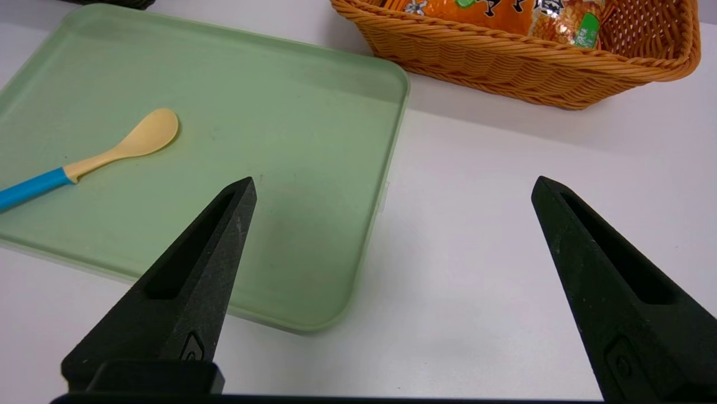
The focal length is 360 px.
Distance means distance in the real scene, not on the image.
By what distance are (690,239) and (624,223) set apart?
0.178 ft

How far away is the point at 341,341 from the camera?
0.887 ft

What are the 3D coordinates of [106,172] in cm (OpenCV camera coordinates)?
(-23.0, -2.9, 32.5)

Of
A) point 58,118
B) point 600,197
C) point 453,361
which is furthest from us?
point 58,118

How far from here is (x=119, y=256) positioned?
0.294 m

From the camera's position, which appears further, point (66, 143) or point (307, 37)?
point (307, 37)

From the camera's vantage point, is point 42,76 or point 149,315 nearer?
point 149,315

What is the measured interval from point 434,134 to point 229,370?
0.866 feet

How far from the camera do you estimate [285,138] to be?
343 mm

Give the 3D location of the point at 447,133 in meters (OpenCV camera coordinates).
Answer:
(0.083, -0.068, 0.348)

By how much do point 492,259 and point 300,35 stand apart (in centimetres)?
30.9

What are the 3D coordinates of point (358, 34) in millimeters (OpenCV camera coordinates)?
(-3, -189, 403)

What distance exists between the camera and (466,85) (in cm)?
36.6

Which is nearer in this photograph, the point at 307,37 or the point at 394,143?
the point at 394,143

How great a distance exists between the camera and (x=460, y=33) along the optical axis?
0.922 feet

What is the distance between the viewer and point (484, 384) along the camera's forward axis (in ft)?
0.846

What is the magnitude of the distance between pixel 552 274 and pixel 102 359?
1.003 ft

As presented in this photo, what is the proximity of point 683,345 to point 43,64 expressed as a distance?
1.734 ft

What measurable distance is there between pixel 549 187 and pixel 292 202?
238 millimetres

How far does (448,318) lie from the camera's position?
10.92 inches

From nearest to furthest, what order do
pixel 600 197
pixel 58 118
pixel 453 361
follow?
pixel 453 361
pixel 600 197
pixel 58 118

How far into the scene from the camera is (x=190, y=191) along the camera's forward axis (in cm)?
31.9

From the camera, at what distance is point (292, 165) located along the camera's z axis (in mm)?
331
